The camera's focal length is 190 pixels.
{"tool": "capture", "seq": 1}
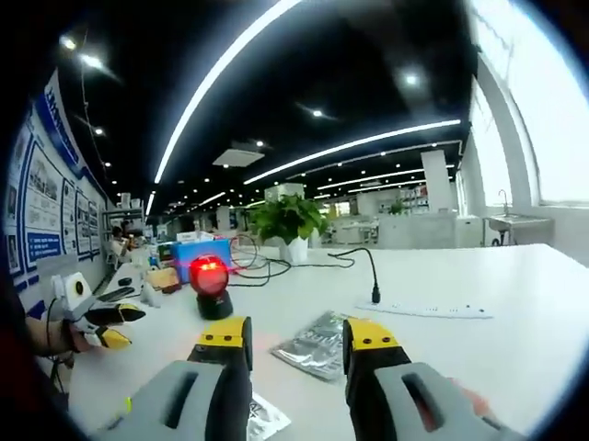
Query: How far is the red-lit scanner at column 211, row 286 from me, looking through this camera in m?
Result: 0.355 metres.
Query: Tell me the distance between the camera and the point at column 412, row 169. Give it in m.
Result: Maybe 4.902 metres.
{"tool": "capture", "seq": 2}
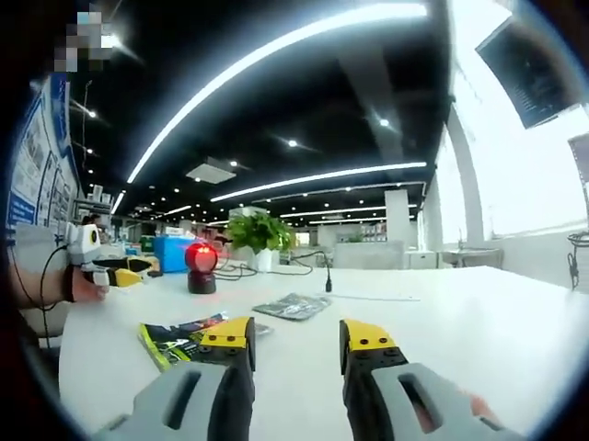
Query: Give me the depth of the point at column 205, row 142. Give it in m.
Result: The camera is 3.127 metres from the point at column 205, row 142.
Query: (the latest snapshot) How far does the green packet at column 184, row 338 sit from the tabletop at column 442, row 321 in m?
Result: Around 0.379 metres.
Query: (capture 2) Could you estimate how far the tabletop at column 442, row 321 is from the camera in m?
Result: The tabletop at column 442, row 321 sits about 0.236 metres away.
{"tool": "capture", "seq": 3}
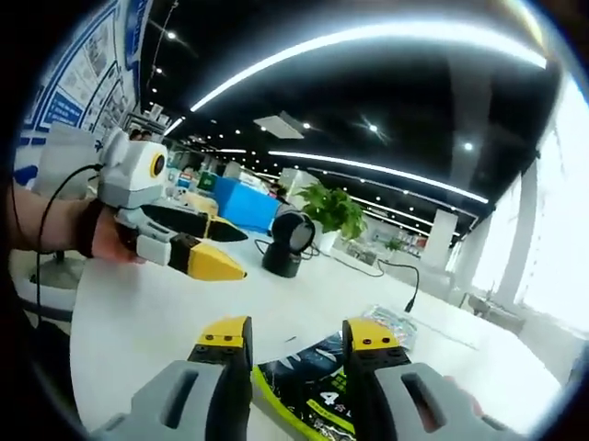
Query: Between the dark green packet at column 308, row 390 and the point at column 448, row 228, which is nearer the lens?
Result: I'd say the dark green packet at column 308, row 390.
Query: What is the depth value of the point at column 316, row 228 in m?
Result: 0.936 metres from the camera.
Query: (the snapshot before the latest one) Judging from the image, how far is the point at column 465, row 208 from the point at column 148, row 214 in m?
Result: 8.091 metres
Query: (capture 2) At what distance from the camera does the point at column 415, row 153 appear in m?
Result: Around 3.298 metres.
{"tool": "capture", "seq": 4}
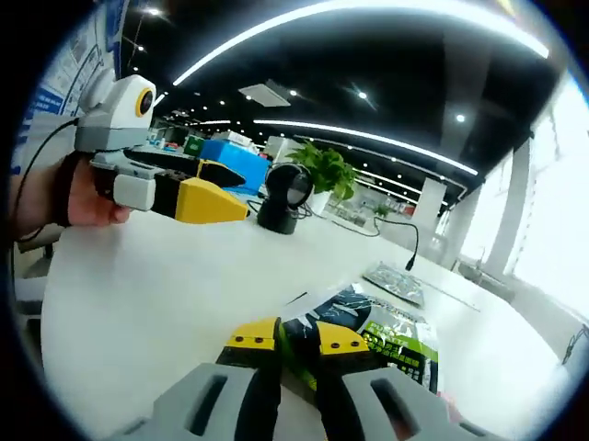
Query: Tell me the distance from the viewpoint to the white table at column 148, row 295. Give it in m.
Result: 0.100 metres.
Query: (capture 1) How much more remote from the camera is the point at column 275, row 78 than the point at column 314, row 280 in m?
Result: About 1.452 metres.
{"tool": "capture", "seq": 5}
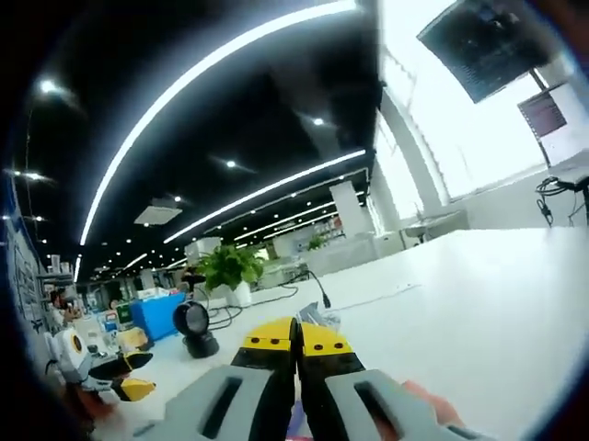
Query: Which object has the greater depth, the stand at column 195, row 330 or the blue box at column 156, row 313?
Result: It would be the blue box.
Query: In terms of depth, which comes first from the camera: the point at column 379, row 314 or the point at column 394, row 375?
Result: The point at column 394, row 375 is closer to the camera.
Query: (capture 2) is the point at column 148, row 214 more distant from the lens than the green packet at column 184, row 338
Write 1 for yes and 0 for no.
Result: 1
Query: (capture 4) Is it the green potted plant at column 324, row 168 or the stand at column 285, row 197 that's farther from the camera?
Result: That would be the green potted plant.
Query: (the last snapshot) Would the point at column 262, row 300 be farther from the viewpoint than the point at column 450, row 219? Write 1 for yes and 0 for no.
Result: 0
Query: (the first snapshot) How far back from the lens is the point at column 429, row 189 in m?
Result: It's 4.296 metres away.
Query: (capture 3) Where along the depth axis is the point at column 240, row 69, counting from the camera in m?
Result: It's roughly 2.331 metres from the lens.
